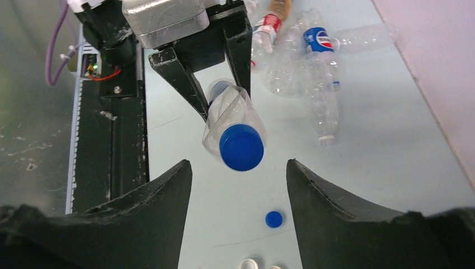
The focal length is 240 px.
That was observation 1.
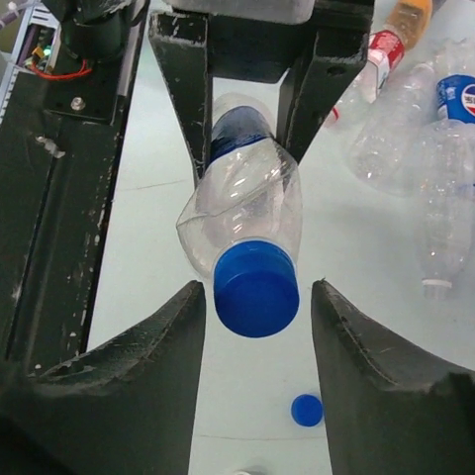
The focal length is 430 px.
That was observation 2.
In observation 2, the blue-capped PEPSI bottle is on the right.
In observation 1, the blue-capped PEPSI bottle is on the right.
